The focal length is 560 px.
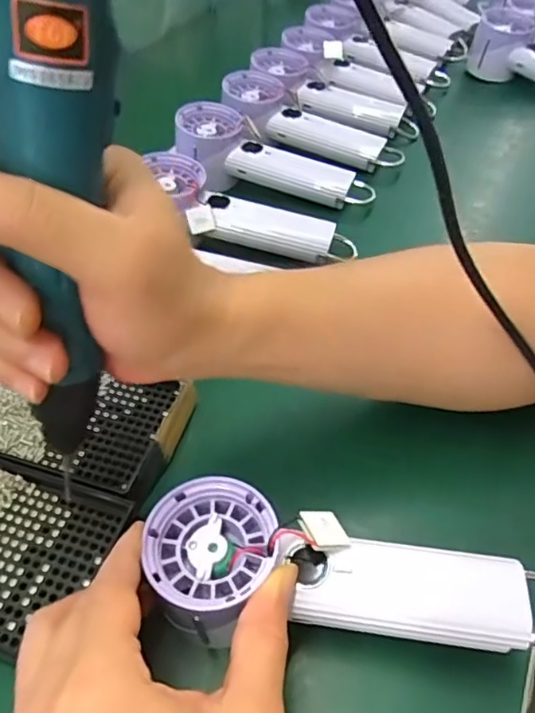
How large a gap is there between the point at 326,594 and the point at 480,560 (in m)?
0.075

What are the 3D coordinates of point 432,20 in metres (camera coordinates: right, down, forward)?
(0.229, -0.466, 0.768)

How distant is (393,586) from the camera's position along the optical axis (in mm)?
254

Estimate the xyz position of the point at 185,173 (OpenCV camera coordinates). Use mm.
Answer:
(-70, -157, 475)

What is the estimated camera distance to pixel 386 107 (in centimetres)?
60.9

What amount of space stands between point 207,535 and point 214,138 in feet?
1.249

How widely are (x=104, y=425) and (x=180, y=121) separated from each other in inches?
12.64

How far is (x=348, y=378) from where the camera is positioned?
292 millimetres

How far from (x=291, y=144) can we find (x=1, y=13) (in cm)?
44.3

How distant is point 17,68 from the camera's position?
0.527 ft

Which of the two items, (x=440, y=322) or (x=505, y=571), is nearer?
(x=505, y=571)

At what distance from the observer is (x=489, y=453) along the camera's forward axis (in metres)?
0.350

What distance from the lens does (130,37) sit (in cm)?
163.9

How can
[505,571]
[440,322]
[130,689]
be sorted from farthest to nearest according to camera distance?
[440,322] → [505,571] → [130,689]

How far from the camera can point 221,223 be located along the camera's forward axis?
45.6 centimetres

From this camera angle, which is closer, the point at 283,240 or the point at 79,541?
the point at 79,541

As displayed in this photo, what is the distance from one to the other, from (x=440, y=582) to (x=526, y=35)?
2.252 feet

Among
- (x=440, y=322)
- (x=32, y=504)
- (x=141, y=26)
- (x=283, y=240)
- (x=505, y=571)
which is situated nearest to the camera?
(x=505, y=571)

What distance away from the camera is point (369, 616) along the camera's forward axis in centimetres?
24.8

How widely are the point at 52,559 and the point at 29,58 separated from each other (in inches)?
9.45

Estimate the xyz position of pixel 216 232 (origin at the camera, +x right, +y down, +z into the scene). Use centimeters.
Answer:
(-4.2, -10.2, 45.9)

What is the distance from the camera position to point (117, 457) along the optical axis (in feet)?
1.095
